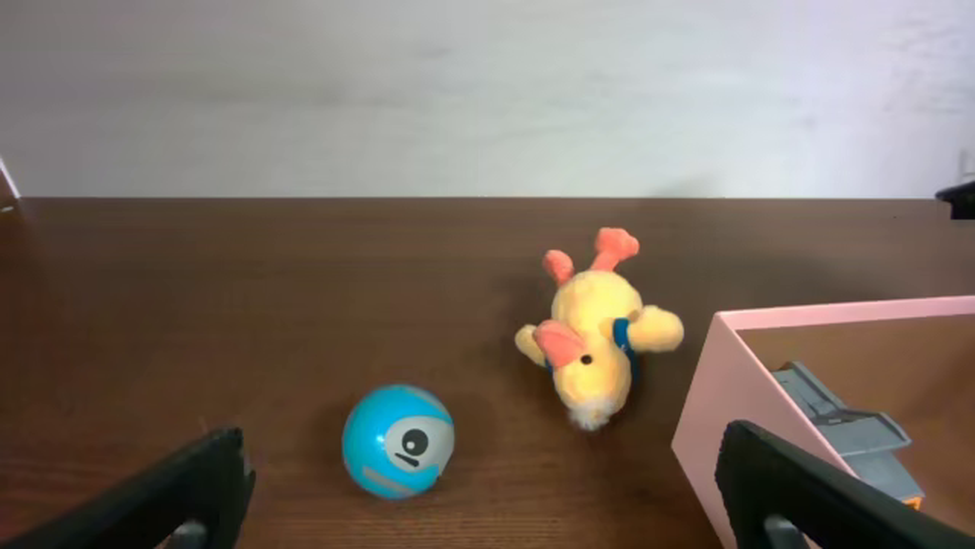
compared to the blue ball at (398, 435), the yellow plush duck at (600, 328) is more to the right in this shot.
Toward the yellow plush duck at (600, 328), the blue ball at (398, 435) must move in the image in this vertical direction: up.
